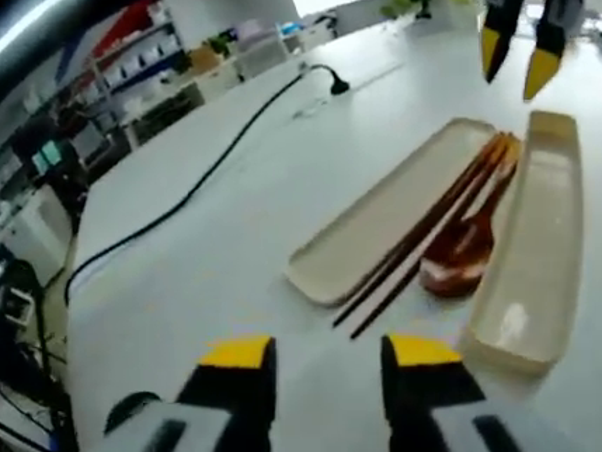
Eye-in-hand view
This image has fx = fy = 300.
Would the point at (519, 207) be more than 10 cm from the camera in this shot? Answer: Yes
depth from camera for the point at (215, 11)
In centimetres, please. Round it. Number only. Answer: 372
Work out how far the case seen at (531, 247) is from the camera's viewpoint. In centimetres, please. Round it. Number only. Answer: 14
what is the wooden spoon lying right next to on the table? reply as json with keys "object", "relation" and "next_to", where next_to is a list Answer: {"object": "wooden spoon", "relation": "next to", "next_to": ["chopsticks", "long cream-colored case half"]}
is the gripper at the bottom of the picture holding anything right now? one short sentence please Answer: no, its yellow-tipped jaws are open and empty.
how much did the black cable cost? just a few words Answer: can't tell from the photo
